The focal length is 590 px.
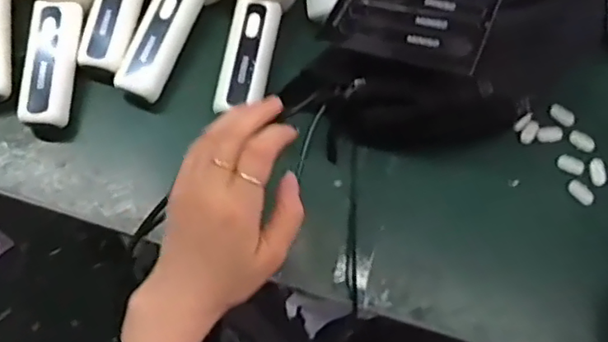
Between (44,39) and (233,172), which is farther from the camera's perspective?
(44,39)

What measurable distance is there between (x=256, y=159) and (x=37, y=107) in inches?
8.32

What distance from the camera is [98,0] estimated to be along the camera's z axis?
46.9 centimetres

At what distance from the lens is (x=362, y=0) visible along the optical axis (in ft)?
1.43

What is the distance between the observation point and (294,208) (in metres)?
0.37

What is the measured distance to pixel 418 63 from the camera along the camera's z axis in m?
0.39

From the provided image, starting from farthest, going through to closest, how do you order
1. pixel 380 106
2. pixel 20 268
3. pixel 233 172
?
pixel 20 268
pixel 380 106
pixel 233 172

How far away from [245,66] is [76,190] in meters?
0.16

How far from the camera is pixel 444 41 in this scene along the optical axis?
406 mm

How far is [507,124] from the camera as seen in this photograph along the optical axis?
1.641 feet

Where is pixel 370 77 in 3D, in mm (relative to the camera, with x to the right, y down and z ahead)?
(48, -69, 430)

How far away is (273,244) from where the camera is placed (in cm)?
36.4

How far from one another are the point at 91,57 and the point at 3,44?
0.07 m

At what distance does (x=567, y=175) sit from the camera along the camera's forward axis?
495 mm

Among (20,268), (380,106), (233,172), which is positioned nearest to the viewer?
(233,172)

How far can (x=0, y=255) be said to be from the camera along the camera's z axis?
1.08m

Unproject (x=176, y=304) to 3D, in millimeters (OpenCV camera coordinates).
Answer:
(-78, 80, 363)

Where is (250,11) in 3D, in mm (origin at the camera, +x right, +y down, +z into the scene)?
(-44, -131, 471)

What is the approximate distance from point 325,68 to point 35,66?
22.8cm

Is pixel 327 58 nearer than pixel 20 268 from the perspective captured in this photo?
Yes

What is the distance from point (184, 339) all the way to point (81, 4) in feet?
0.93

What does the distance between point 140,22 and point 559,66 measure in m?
0.35
